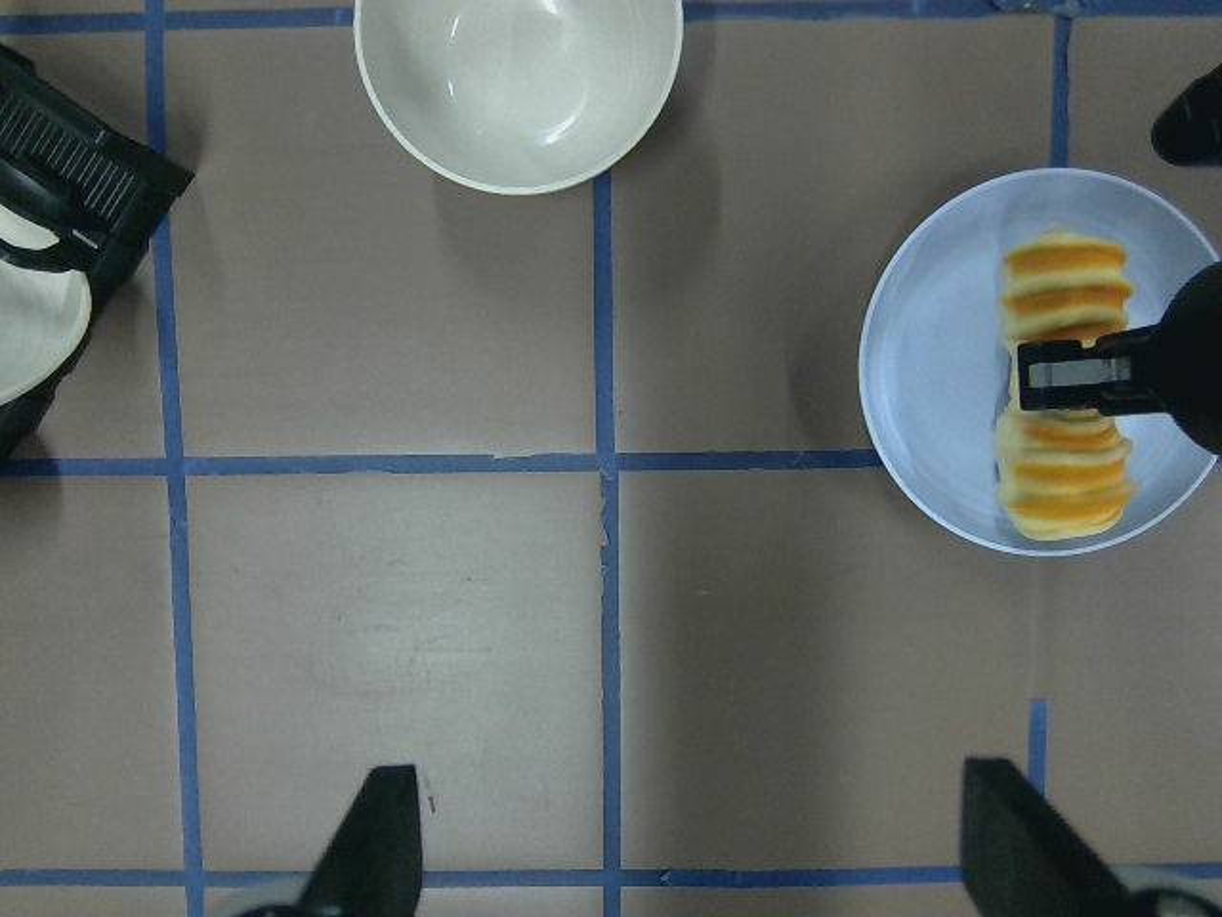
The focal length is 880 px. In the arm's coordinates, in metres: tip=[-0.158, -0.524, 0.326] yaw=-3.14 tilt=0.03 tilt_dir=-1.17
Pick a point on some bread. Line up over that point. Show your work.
Bread: pixel (1062, 476)
Spot straight below the gripper: (647, 520)
Offset right in the image ~ 0.210 m
Offset up in the image ~ 0.027 m
Image right, in the arm's axes = (cos(yaw), sin(yaw)) = (cos(-3.14), sin(-3.14)) = (-1.000, -0.002)
Image up, in the arm's axes = (-sin(yaw), cos(yaw)) = (0.002, -1.000)
Move = offset right * image right + offset up * image up = 0.210 * (-1.000, -0.002) + 0.027 * (0.002, -1.000) = (-0.210, -0.027) m
Goal = tip + move = (-0.158, -0.524) + (-0.210, -0.027) = (-0.368, -0.551) m
Length of the move = sqrt((-0.210)**2 + (-0.027)**2) = 0.212 m
Lined up to begin with (within 0.02 m)? 0.212 >= 0.02, so no
